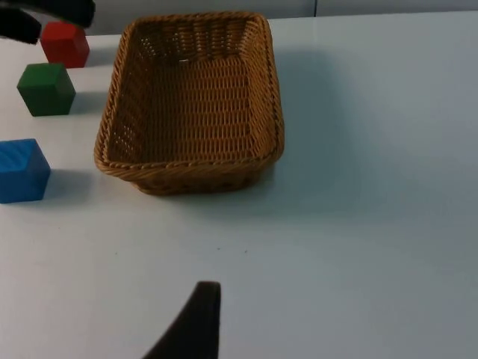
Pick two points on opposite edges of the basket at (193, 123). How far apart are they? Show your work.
Real span ≈ 19.4 cm
Opposite edges: (105, 108), (279, 98)
Span in pixels = √((279 - 105)² + (108 - 98)²) = 174 px
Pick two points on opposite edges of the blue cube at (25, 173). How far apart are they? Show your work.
Real span ≈ 6.8 cm
Opposite edges: (25, 139), (25, 200)
Span in pixels = 200 - 139 = 61 px
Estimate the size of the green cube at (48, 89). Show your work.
Real span ≈ 7.0 cm
Opposite edges: (19, 91), (73, 88)
Span in pixels = √((73 - 19)² + (91 - 88)²) = 54 px
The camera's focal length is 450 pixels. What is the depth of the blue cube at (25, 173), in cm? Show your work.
Depth = focal length × real span / span in pixels = 450 × 6.8 / 61 = 50.2 cm
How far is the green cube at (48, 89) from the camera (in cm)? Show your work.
Depth = focal length × real span / span in pixels = 450 × 7.0 / 54 = 58.3 cm
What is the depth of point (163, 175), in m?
0.453
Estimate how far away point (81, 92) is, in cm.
64.9
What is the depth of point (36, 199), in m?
0.519
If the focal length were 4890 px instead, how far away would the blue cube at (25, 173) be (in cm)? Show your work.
Depth = focal length × real span / span in pixels = 4890 × 6.8 / 61 = 545.1 cm
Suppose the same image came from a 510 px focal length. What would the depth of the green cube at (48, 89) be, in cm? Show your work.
Depth = focal length × real span / span in pixels = 510 × 7.0 / 54 = 66.1 cm
